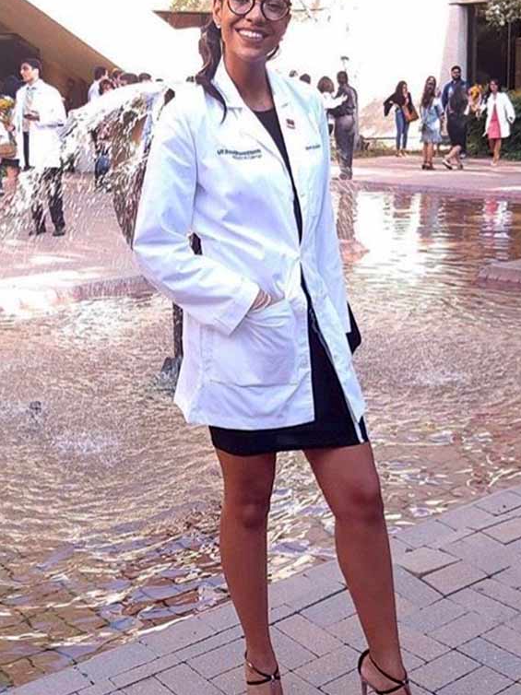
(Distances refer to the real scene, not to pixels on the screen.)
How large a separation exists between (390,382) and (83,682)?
3887 millimetres

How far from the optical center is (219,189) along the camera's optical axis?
9.36 feet

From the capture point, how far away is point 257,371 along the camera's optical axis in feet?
9.48

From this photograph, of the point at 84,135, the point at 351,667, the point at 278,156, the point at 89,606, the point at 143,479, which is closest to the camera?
the point at 278,156

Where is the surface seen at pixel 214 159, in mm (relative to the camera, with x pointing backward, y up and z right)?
(-2847, 463, -114)

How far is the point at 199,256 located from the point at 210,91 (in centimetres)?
43

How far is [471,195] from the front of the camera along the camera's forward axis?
55.2ft

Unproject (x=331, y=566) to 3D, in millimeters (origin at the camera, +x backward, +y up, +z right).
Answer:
(-4095, -777, 252)

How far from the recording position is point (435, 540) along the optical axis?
4317 mm

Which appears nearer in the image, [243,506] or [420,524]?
[243,506]

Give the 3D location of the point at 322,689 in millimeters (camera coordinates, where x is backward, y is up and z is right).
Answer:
(-3325, -984, 178)

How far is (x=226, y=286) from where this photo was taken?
2.80 m

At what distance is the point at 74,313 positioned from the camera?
8.99 meters

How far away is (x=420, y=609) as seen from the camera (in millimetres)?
3788

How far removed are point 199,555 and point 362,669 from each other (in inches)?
58.1

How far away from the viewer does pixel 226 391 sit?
291 centimetres

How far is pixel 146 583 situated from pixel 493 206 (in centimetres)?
1222

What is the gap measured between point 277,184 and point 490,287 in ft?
23.6

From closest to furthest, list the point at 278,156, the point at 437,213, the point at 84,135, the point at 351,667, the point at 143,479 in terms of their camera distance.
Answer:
the point at 278,156 → the point at 351,667 → the point at 143,479 → the point at 84,135 → the point at 437,213

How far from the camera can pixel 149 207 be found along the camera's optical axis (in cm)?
285

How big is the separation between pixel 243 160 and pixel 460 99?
19340 millimetres

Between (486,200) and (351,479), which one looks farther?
(486,200)
